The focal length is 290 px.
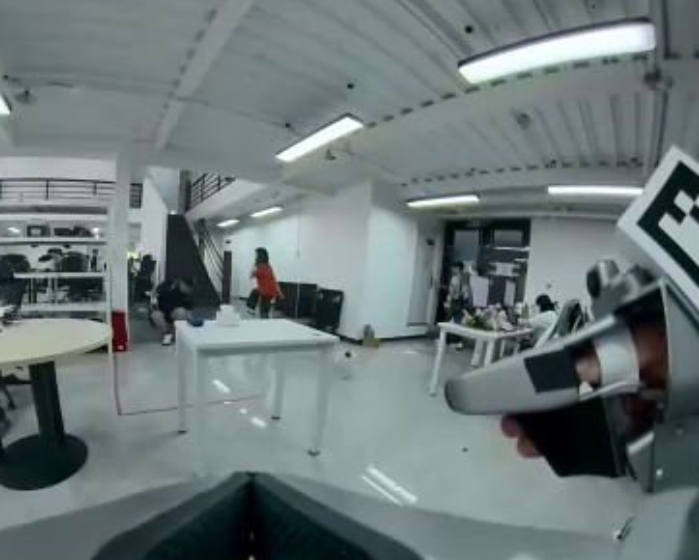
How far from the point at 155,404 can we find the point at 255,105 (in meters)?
2.840

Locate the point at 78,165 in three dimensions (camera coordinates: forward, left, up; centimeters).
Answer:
(474.8, 576.0, 302.4)

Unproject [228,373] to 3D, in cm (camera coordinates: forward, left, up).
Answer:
(250.8, 111.9, -88.1)

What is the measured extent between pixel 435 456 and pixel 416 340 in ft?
13.058

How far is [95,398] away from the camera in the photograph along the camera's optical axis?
4.845 ft

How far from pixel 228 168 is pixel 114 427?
3667mm

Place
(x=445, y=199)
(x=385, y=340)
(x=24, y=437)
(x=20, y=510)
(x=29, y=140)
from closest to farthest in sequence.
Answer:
(x=20, y=510)
(x=24, y=437)
(x=29, y=140)
(x=445, y=199)
(x=385, y=340)

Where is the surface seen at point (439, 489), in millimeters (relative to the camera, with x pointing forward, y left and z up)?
(1344, -542, -1051)

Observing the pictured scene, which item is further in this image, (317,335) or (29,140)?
(29,140)

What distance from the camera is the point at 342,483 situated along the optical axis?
1.268 meters

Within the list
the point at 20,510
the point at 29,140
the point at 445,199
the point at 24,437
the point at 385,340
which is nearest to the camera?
the point at 20,510

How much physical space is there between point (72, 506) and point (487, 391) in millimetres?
1481

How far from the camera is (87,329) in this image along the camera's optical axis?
3.310 feet

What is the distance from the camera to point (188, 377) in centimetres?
226.0

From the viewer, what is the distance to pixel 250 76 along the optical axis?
218.4 centimetres

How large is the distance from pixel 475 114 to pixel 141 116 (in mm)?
3181

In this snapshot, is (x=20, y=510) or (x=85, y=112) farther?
(x=85, y=112)

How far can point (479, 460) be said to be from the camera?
1.699m

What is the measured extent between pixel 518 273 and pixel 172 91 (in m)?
5.841

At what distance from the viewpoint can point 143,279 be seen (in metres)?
4.482

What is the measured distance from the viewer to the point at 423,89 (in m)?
2.452

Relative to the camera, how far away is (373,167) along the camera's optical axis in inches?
163.90

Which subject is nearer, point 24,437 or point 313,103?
point 24,437
